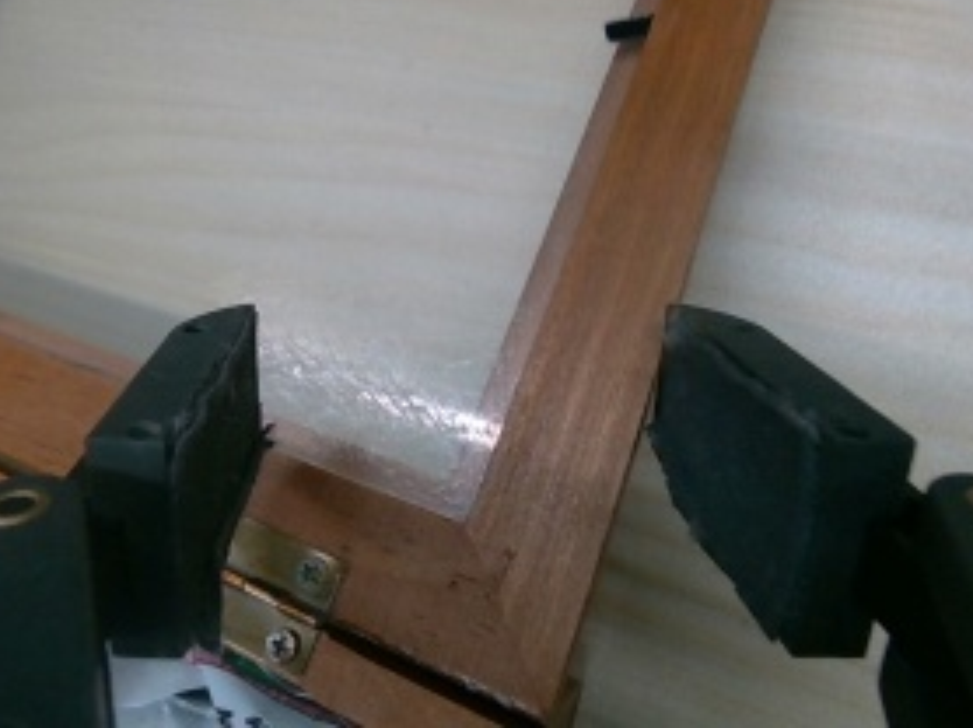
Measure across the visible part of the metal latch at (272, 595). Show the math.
True size ≈ 1.6 cm
Edge pixels: (246, 657), (296, 541)
Size in pixels = √((296 - 246)² + (657 - 541)²) = 126 px
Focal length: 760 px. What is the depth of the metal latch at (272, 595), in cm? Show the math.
Depth = focal length · true size / size in pixels = 760 · 1.6 / 126 = 9.7 cm
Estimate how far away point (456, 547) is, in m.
0.10
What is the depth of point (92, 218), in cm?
20.3
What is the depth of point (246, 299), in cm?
17.9
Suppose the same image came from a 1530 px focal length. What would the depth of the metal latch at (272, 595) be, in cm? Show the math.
Depth = focal length · true size / size in pixels = 1530 · 1.6 / 126 = 19.4 cm
